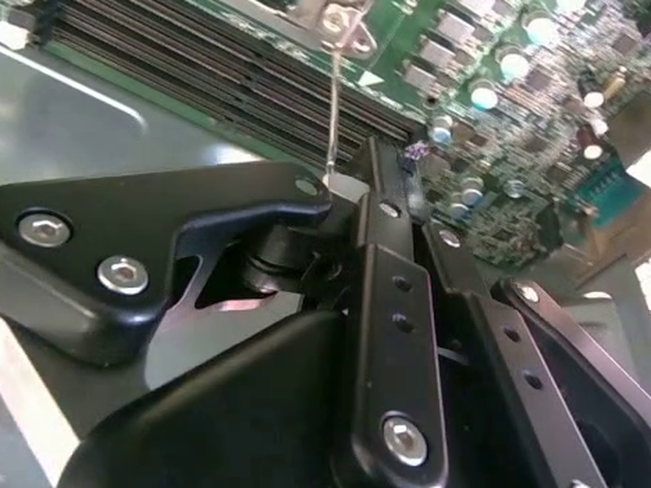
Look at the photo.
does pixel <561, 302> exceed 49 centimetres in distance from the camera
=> No.
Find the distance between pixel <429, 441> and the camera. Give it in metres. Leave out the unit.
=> 0.066
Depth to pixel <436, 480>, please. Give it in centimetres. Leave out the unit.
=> 6.2
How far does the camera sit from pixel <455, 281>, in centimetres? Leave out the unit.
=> 10.9
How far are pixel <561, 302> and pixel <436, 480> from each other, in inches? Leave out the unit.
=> 6.2
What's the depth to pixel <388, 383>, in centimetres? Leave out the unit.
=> 7.1
